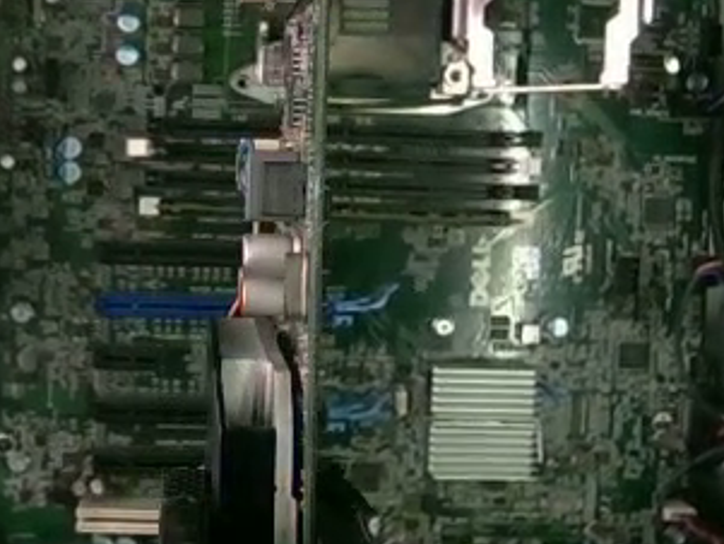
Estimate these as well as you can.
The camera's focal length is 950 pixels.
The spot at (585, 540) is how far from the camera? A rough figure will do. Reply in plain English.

Close to 405mm.

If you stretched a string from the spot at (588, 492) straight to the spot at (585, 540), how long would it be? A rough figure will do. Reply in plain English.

About 20mm.

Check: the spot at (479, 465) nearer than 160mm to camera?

no

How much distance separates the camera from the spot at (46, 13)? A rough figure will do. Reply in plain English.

It's about 346mm away.

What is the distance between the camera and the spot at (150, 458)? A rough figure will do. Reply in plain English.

Estimated at 369mm.

